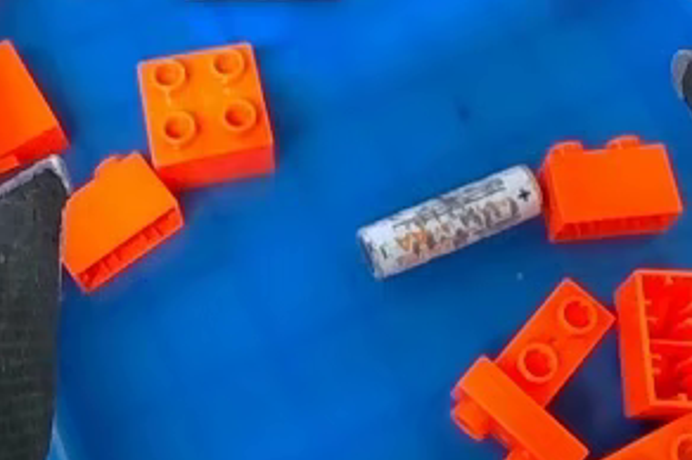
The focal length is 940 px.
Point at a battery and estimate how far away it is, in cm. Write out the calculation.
Pixel: (453, 221)
Edge pixels: (365, 256), (538, 185)
Size in pixels = √((538 − 365)² + (256 − 185)²) = 187 px
Real size ≈ 4.6 cm
Distance from the camera = focal length × real size / size in pixels = 940 × 4.6 / 187 = 23.1 cm
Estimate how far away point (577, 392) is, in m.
0.207
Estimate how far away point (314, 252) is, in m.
0.224
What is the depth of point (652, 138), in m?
0.243
